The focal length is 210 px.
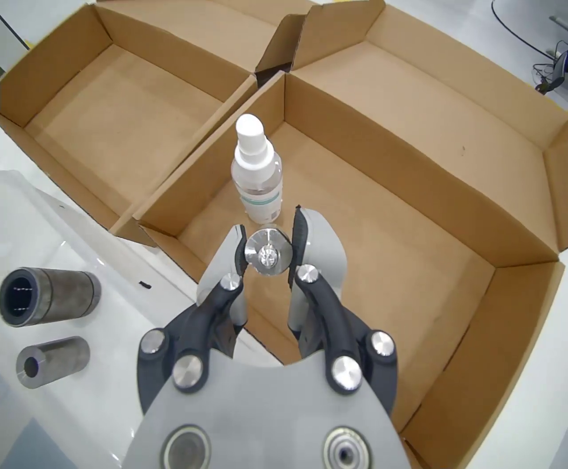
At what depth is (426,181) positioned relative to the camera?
202 millimetres

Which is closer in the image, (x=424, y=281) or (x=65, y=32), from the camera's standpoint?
(x=424, y=281)

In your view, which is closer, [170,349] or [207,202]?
[170,349]

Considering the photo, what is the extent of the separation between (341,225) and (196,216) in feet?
0.545

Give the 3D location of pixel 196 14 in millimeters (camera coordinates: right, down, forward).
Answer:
(-113, -321, 296)

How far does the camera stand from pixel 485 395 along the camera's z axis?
14.1 centimetres

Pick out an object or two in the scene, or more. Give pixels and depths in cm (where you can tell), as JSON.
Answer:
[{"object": "dark bearing sleeve", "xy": [47, 296], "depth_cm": 17.2}, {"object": "smaller grey metal bushing", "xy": [52, 360], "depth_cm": 17.7}, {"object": "white cap", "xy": [252, 140], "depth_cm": 11.8}, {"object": "small shiny metal cylinder", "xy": [268, 256]}]

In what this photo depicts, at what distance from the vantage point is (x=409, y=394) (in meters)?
0.193

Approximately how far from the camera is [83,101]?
298mm

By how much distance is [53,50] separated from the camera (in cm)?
27.0

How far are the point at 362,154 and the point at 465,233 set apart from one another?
14.1cm

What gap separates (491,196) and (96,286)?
40.5cm

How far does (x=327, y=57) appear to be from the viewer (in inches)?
9.58

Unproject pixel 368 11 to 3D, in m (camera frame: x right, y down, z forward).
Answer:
(0.131, -0.294, 0.261)

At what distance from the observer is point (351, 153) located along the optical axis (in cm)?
24.0

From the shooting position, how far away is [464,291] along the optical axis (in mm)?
214

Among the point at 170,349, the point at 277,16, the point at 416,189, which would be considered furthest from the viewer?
the point at 277,16

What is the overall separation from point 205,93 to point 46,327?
1.145 feet
